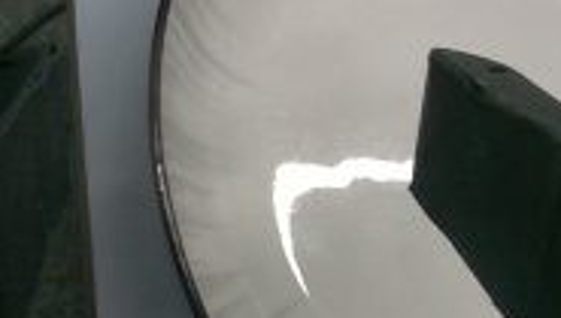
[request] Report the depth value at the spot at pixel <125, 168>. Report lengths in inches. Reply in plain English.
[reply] The camera sees the spot at pixel <125, 168> at a depth of 5.5 in.
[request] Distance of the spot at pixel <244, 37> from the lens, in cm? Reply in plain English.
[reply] Seen from the camera, the spot at pixel <244, 37> lies at a depth of 14.4 cm.
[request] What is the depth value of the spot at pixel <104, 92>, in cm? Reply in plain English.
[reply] The distance between the lens and the spot at pixel <104, 92> is 14.4 cm.
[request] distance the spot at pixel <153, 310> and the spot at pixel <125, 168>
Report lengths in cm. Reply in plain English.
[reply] Measured in 3D, the distance from the spot at pixel <153, 310> to the spot at pixel <125, 168> is 3.0 cm.
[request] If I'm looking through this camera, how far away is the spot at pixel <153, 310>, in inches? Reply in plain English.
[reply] The spot at pixel <153, 310> lies at roughly 5.2 in from the camera.
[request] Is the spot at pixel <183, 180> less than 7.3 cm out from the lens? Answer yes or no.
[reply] No.
